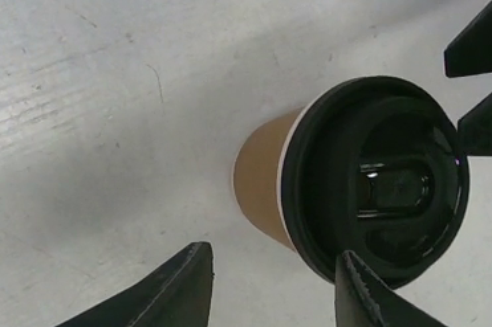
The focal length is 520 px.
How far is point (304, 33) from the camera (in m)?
0.30
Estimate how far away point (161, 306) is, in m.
0.10
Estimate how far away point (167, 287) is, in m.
0.11
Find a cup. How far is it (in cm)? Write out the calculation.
Pixel: (361, 172)
Opposite edges: (313, 101), (407, 282)
Apparent size = √((407 - 313)² + (282 - 101)²) = 204 px
Physical size ≈ 8.0 cm
Depth = focal length · physical size / apparent size = 520 · 8.0 / 204 = 20.4 cm
